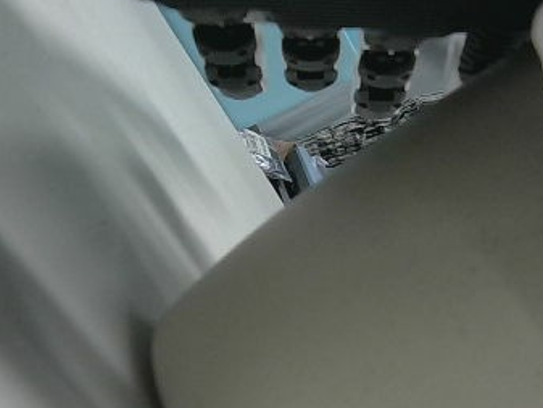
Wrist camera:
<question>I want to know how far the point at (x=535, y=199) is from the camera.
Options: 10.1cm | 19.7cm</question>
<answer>10.1cm</answer>
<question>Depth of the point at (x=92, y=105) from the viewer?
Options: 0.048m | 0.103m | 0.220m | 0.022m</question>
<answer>0.220m</answer>
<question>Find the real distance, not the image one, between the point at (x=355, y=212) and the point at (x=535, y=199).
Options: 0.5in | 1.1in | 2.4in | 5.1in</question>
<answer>1.1in</answer>
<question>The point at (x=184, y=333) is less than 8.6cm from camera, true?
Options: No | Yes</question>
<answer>No</answer>
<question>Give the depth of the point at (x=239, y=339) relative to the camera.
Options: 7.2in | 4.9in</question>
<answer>4.9in</answer>
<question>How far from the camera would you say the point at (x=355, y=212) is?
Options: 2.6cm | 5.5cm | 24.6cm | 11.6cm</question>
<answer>11.6cm</answer>
